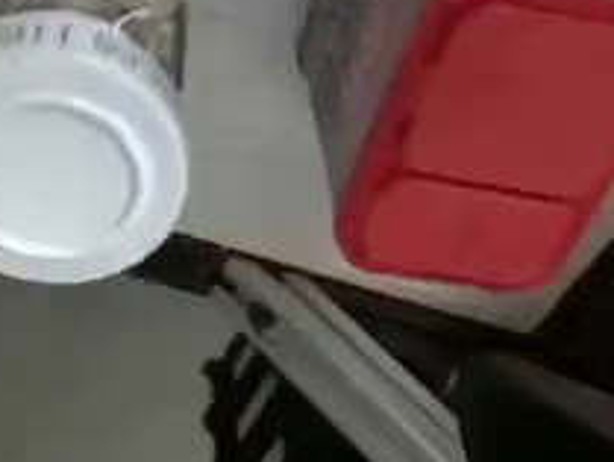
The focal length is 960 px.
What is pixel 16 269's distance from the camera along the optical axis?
155mm

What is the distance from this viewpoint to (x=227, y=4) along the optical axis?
249 millimetres

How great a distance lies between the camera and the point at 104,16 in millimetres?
152

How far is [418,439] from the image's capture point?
28.3cm

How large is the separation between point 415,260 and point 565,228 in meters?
0.03

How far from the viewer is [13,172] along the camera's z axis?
0.15 metres

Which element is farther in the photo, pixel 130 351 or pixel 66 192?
pixel 130 351

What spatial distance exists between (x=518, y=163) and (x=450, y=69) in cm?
2.5

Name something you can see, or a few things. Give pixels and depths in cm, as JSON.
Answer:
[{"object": "red squarish jar", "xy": [486, 95], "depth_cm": 17.8}, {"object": "white-topped jar", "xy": [60, 139], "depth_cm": 14.4}]

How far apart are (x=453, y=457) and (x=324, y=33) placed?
0.415 ft

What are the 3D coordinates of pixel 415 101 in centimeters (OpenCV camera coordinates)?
(1.8, -2.3, 17.8)

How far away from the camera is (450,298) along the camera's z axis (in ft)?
1.06

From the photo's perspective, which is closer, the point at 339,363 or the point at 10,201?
the point at 10,201

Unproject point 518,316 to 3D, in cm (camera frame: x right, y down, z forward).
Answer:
(6.6, 2.8, 33.2)

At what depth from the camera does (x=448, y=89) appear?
176 mm

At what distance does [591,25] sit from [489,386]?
8.6 cm

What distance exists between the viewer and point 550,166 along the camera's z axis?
7.42 inches
